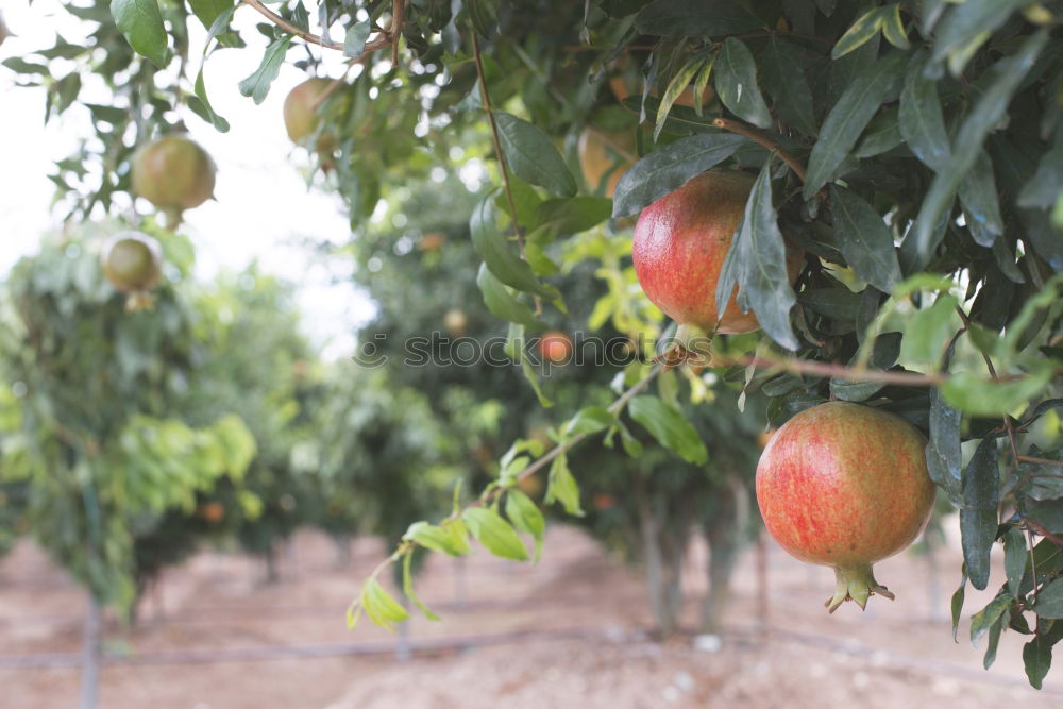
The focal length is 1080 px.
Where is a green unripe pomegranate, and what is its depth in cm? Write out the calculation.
Pixel: (173, 173)
Edges: (133, 164), (213, 183)
Apparent span = √((213 − 133)² + (183 − 164)²) = 82 px
Physical span ≈ 7.0 cm
Depth = focal length × physical span / apparent span = 1080 × 7.0 / 82 = 92.2 cm
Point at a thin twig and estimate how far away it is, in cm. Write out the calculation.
Pixel: (762, 141)
Edges: (716, 118), (806, 173)
Apparent span = √((806 − 716)² + (173 − 118)²) = 105 px
Physical span ≈ 5.4 cm
Depth = focal length × physical span / apparent span = 1080 × 5.4 / 105 = 55.5 cm
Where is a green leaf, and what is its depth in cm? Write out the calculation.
Pixel: (975, 138)
Edges: (915, 249), (1041, 30)
Apparent span = √((1041 − 915)² + (249 − 30)²) = 253 px
Physical span ≈ 9.7 cm
Depth = focal length × physical span / apparent span = 1080 × 9.7 / 253 = 41.4 cm
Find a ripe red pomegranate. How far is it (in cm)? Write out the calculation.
Pixel: (844, 491)
Edges: (831, 402), (863, 606)
Apparent span = √((863 − 831)² + (606 − 402)²) = 206 px
Physical span ≈ 11.0 cm
Depth = focal length × physical span / apparent span = 1080 × 11.0 / 206 = 57.7 cm
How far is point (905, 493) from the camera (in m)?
0.566
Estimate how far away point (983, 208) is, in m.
0.473
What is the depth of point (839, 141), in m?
0.518
